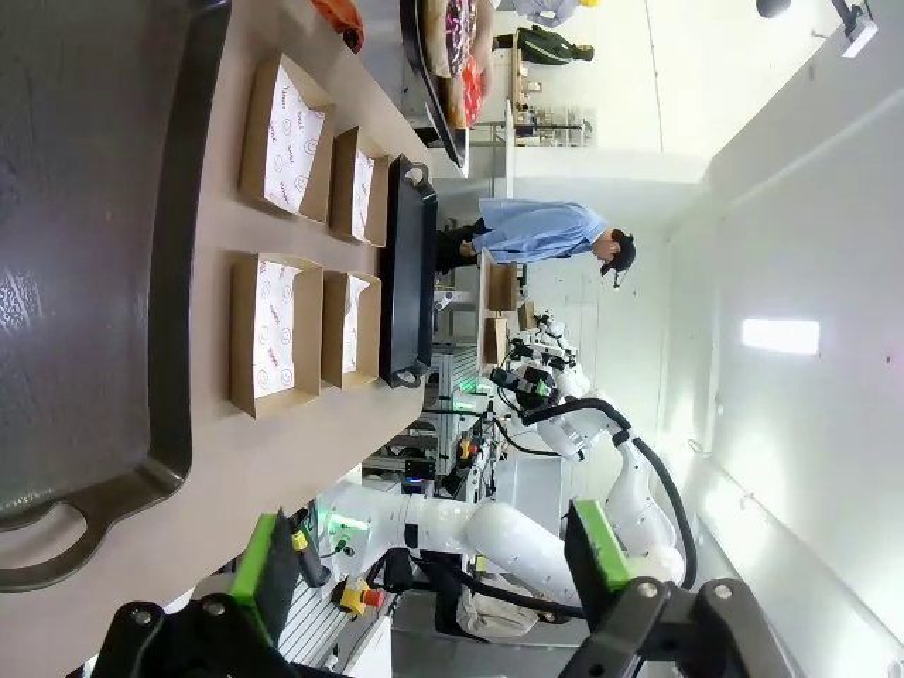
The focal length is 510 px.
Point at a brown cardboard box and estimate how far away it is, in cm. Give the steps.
Pixel: (308, 281)
Endpoints: (275, 413), (278, 255)
Size in pixels = √((278 − 275)² + (413 − 255)²) = 158 px
True size ≈ 15.6 cm
Distance from the camera = focal length × true size ÷ size in pixels = 510 × 15.6 ÷ 158 = 50.4 cm
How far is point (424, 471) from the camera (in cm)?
258.6
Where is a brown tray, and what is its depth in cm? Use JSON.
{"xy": [108, 81], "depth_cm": 24.6}
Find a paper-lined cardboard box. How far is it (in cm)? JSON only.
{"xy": [290, 127], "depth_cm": 49.0}
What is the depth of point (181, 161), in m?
0.316
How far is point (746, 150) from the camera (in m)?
3.291
